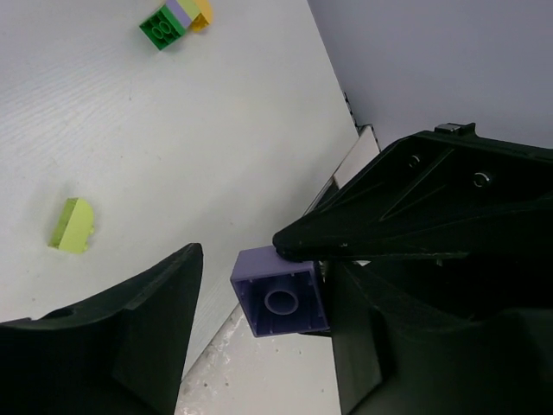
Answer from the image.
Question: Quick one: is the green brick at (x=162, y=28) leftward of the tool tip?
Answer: yes

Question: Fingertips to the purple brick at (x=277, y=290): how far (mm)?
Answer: approximately 28 mm

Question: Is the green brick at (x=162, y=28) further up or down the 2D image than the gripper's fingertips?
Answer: up

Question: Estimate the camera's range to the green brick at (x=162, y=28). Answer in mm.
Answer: approximately 349 mm

